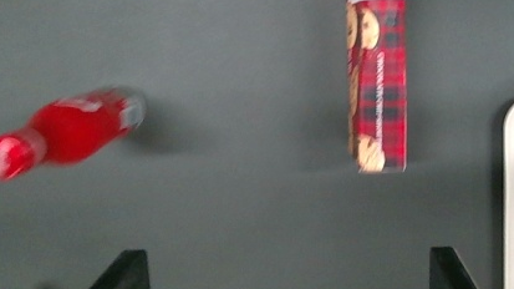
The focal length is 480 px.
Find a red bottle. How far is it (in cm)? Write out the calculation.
Pixel: (66, 131)
Opposite edges: (48, 104), (77, 161)
Apparent size = sqrt((77 - 48)^2 + (161 - 104)^2) = 64 px
True size ≈ 4.8 cm
Distance from the camera = focal length * true size / apparent size = 480 * 4.8 / 64 = 36.0 cm
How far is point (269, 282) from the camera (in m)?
0.513
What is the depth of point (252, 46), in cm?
48.2
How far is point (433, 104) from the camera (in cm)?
49.3
